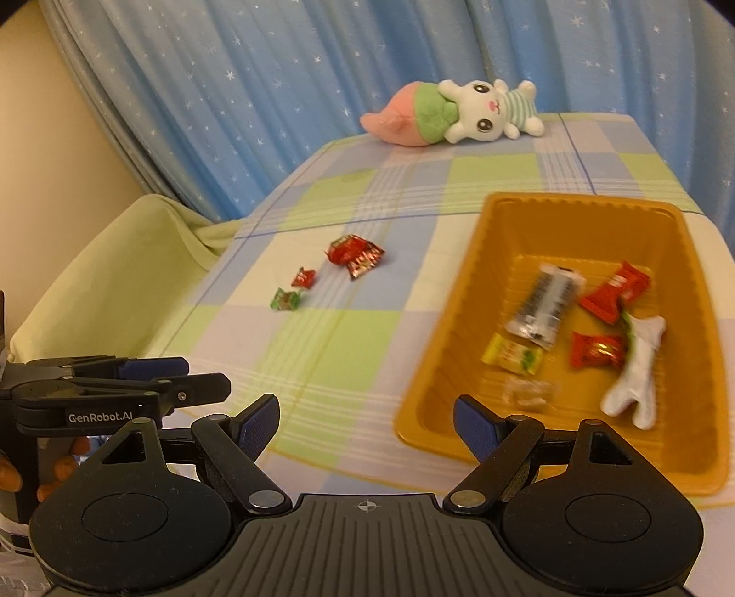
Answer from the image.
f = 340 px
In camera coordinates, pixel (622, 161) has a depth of 38 centimeters.
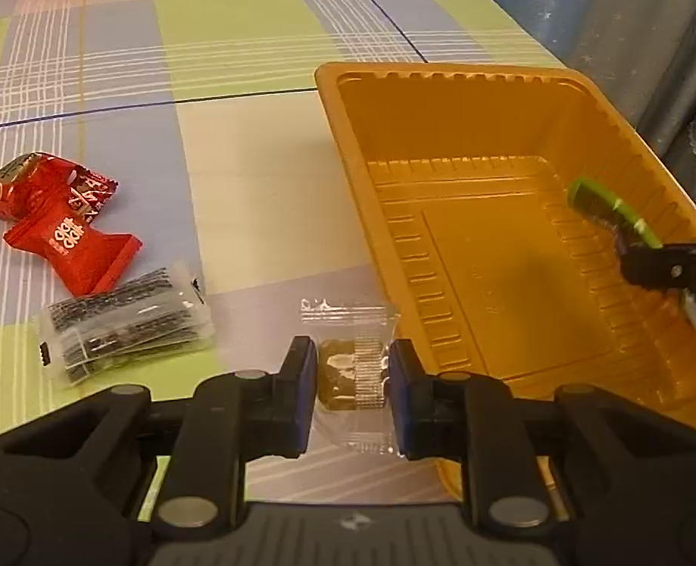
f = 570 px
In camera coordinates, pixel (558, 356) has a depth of 31 centimeters.
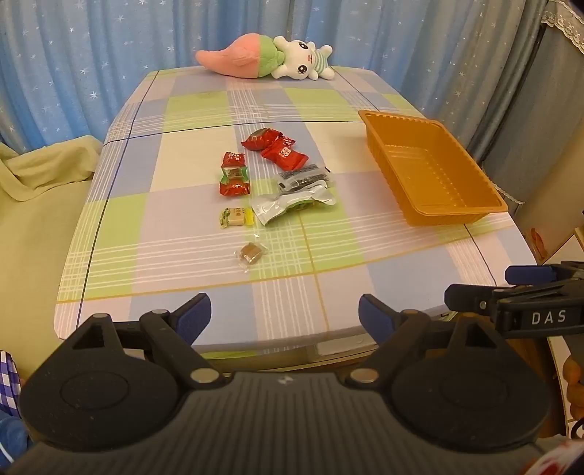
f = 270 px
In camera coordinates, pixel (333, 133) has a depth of 53 centimeters.
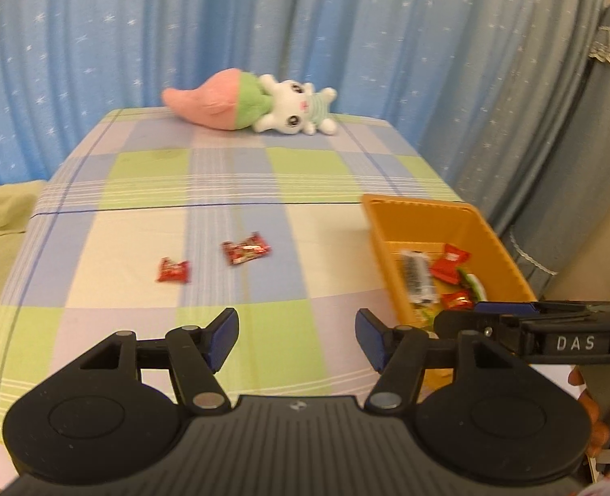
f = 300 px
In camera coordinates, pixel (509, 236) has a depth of 126 centimeters.
